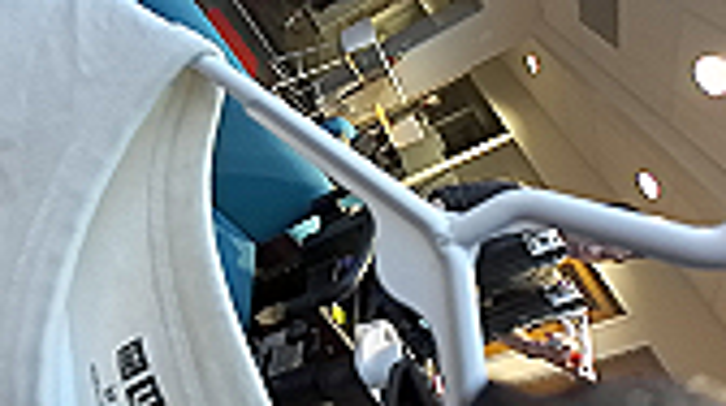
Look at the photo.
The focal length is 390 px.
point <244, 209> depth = 1.161m
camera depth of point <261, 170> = 1.105m
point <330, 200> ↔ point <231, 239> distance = 0.320m
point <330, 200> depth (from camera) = 1.158m
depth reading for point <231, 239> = 1.161m
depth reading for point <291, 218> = 1.213m
